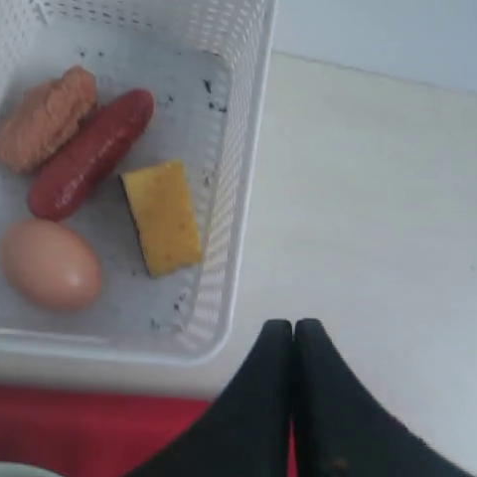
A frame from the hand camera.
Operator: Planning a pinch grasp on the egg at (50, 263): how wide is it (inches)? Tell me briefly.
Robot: Somewhere near 2.1 inches.
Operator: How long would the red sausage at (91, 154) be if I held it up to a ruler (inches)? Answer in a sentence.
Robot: I make the red sausage at (91, 154) about 3.7 inches.
